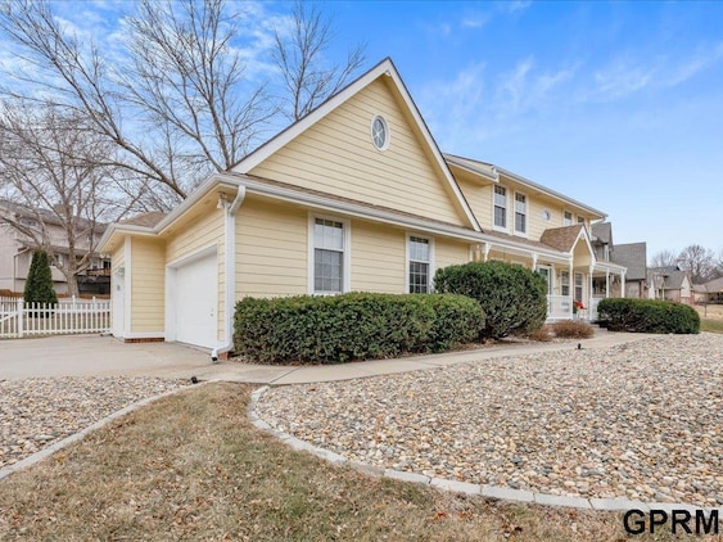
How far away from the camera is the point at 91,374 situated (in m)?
6.48

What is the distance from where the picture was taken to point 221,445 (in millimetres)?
3532

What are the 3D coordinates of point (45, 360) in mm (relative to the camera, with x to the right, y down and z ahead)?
(-6411, 1813, 8117)

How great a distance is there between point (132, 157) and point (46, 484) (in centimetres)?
2102

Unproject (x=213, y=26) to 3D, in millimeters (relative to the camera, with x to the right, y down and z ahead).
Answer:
(-7247, -12017, 19648)

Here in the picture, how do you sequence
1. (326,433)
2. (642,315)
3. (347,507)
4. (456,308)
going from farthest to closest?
(642,315) → (456,308) → (326,433) → (347,507)

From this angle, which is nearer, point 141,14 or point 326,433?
point 326,433

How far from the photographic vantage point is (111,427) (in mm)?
4040

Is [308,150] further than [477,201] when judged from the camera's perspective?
No

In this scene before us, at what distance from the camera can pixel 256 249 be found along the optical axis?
8.34m

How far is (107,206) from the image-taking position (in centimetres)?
2481

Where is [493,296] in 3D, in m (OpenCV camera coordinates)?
(3.38, 0.64, 10.21)

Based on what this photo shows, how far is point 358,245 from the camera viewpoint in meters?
10.0

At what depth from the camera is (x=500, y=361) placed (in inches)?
292

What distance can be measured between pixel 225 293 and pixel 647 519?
23.3ft

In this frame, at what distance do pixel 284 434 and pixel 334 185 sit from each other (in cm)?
750

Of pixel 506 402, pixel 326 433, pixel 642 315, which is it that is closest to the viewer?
pixel 326 433

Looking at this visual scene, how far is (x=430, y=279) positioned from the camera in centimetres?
1169

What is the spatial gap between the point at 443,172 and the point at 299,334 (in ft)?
25.3

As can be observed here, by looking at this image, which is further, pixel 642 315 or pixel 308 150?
pixel 642 315

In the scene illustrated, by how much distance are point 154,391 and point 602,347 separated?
974 cm

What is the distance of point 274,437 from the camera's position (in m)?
3.75

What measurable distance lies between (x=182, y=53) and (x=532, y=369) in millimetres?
21233
